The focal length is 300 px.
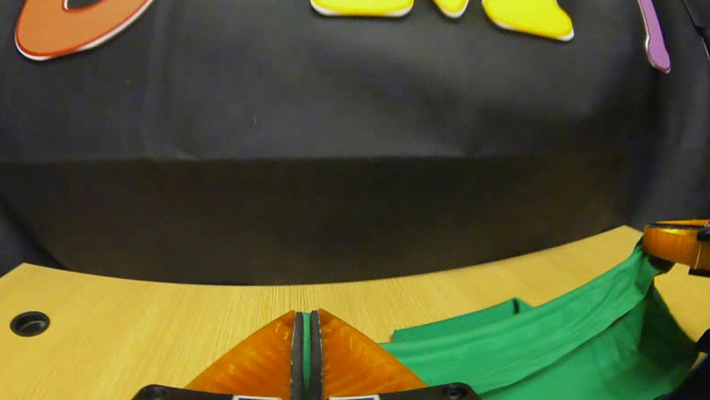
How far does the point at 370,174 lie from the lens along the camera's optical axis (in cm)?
26.7

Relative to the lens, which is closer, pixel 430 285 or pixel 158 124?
pixel 158 124

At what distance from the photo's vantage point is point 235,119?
0.22 metres

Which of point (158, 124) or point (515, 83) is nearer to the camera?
point (158, 124)

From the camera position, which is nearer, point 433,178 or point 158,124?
point 158,124

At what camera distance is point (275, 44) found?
0.691 ft

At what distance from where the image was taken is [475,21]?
0.812 ft

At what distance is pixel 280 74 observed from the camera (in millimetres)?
221

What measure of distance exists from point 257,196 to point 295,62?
0.14 meters

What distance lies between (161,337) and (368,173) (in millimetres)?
266

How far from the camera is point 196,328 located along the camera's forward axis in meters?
0.22

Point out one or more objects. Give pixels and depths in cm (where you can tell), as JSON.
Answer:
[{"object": "table", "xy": [126, 338], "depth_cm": 17.8}, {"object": "green shirt", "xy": [551, 365]}]

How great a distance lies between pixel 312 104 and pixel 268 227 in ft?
0.44

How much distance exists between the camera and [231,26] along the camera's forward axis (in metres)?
0.19

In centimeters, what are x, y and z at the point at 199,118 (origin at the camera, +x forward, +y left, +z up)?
(21.3, 13.3, 7.7)

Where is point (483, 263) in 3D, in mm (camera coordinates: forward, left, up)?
(351, -171, -100)

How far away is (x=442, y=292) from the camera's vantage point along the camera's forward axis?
302mm

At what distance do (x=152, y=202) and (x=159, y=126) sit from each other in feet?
0.28
